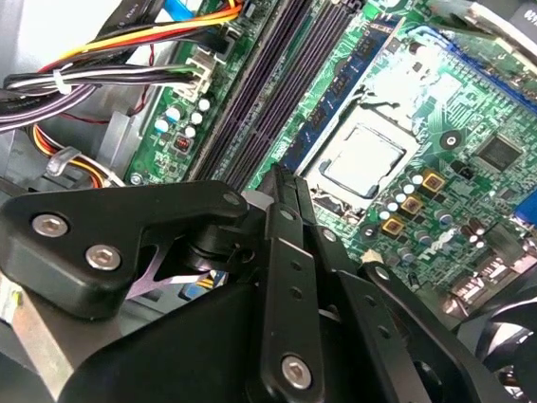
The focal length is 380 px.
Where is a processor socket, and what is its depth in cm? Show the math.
Location: (362, 160)
Edges: (333, 196), (391, 121)
Size in pixels = √((391 - 333)² + (196 - 121)²) = 95 px
Physical size ≈ 5.4 cm
Distance from the camera = focal length × physical size / size in pixels = 380 × 5.4 / 95 = 21.6 cm
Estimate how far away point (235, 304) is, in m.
0.084
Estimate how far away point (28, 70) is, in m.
0.224
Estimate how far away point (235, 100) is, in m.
0.202
